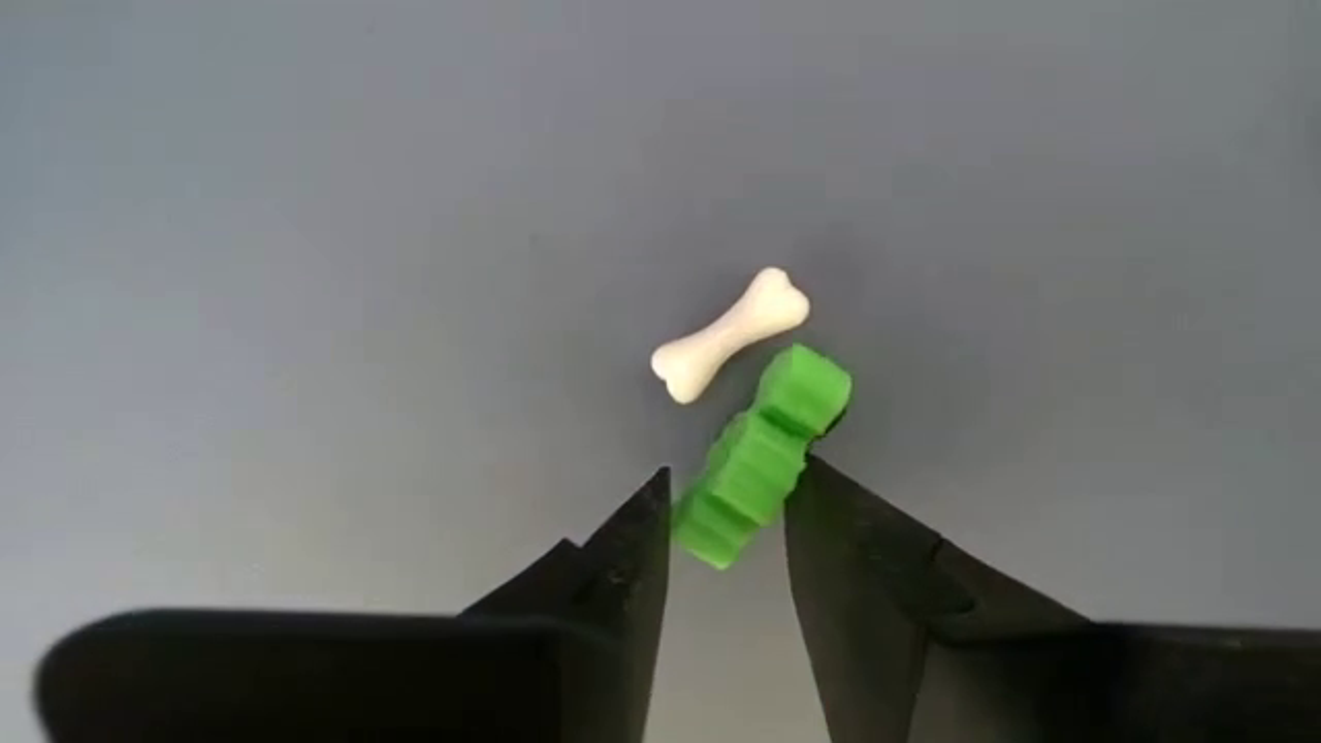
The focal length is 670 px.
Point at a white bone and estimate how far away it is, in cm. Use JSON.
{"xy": [772, 308], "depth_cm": 10.0}
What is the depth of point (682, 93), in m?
0.096
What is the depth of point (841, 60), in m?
0.091
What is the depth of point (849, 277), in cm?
9.9
